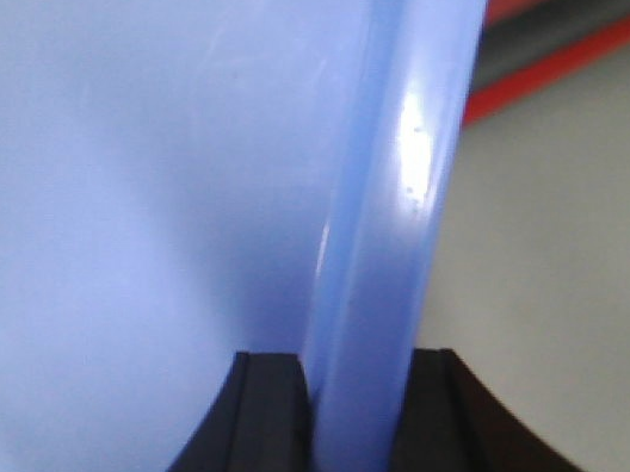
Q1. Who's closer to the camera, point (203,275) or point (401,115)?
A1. Point (401,115)

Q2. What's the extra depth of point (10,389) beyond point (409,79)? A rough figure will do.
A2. 0.05 metres

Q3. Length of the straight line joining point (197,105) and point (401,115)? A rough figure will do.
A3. 0.06 metres

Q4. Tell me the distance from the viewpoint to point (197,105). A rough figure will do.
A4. 0.15 metres

